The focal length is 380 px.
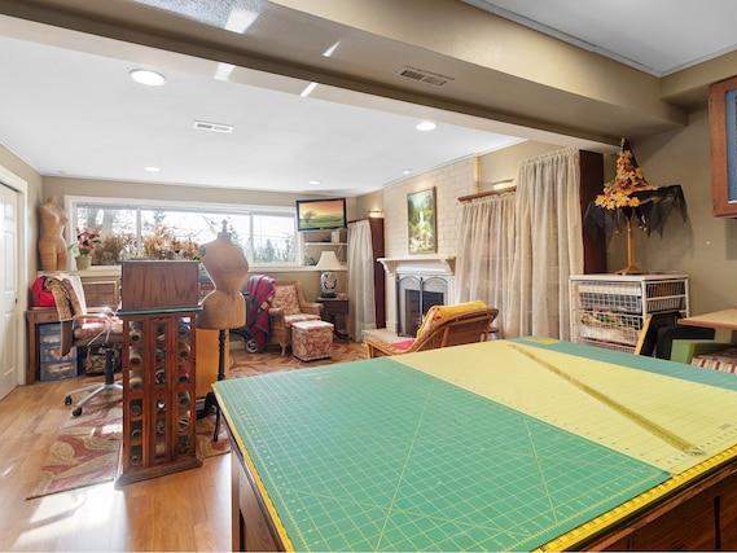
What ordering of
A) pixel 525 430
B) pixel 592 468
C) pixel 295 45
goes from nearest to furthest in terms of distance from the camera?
pixel 592 468 → pixel 525 430 → pixel 295 45

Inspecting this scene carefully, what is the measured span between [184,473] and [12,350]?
2.79m

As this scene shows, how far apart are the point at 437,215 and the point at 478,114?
2329 millimetres

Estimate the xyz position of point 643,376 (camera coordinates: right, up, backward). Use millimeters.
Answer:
(818, -298, -1169)

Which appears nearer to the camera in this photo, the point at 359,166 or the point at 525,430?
the point at 525,430

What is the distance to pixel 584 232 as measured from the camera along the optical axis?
9.55 feet

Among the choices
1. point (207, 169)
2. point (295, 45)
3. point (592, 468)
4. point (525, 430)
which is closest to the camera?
point (592, 468)

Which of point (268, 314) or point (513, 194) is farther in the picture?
point (268, 314)

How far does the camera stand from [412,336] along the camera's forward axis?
5.12 metres

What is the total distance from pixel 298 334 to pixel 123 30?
3600mm

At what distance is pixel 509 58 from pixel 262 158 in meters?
2.84

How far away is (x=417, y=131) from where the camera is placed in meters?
3.33

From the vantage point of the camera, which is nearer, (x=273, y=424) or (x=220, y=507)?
(x=273, y=424)

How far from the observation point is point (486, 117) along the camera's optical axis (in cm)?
231

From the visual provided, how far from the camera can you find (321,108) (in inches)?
110

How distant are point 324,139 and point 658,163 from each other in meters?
2.61

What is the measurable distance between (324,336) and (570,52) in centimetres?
357

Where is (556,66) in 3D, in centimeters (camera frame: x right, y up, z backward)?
(97, 109, -202)

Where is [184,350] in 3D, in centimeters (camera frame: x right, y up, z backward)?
(-109, -44, -218)

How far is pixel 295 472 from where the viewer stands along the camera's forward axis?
0.64 m

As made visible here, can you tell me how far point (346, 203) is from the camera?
626 cm

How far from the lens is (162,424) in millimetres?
2151

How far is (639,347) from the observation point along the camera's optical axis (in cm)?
228
